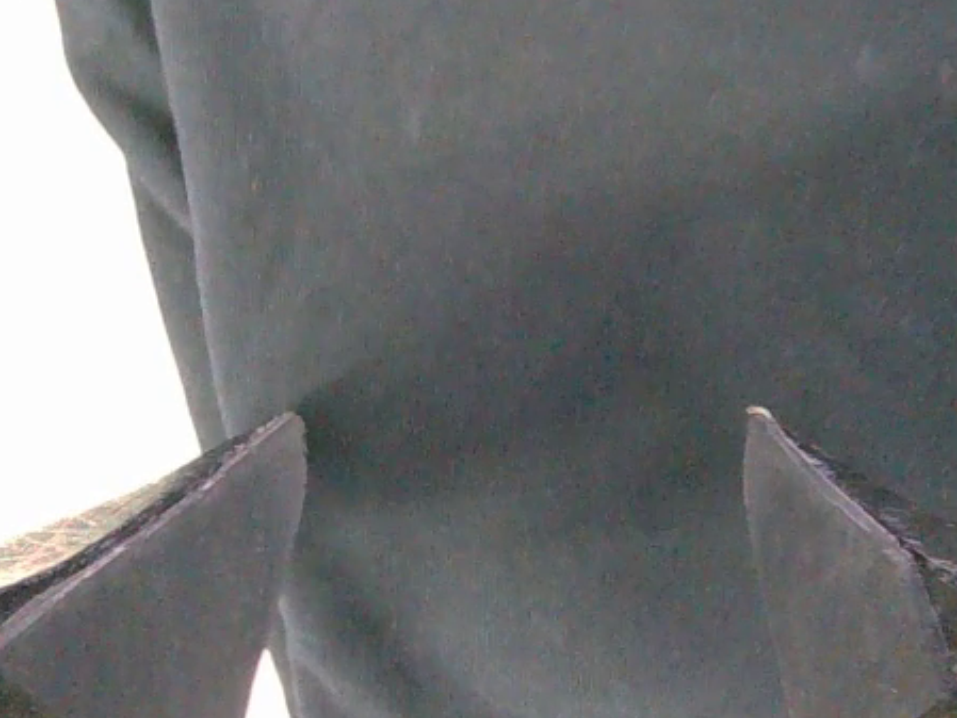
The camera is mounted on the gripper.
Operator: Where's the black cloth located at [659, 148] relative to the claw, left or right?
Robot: right
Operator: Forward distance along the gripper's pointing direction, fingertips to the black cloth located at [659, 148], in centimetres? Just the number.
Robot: 4.8
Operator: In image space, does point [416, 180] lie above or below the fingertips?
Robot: above
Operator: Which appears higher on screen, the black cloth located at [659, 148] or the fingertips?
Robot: the black cloth located at [659, 148]
